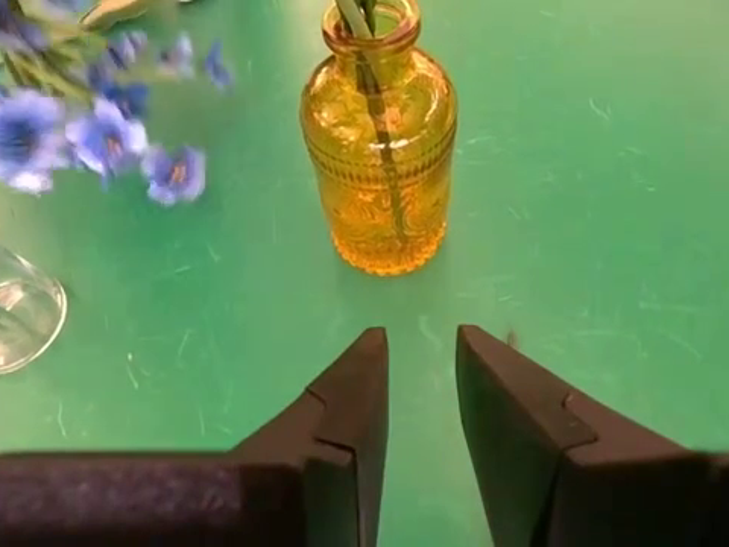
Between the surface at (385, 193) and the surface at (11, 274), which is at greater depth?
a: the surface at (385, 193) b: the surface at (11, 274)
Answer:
b
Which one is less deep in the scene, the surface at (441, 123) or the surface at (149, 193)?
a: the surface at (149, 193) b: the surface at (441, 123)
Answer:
b
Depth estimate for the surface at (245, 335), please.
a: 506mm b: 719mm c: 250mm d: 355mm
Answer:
c
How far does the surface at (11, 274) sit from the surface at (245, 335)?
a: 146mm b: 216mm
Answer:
a
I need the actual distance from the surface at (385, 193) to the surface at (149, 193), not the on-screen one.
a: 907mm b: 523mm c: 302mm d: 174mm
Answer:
d
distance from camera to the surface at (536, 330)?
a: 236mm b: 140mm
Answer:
a
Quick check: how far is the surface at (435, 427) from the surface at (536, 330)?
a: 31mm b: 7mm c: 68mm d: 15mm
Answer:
c
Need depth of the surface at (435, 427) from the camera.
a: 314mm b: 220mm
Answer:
b
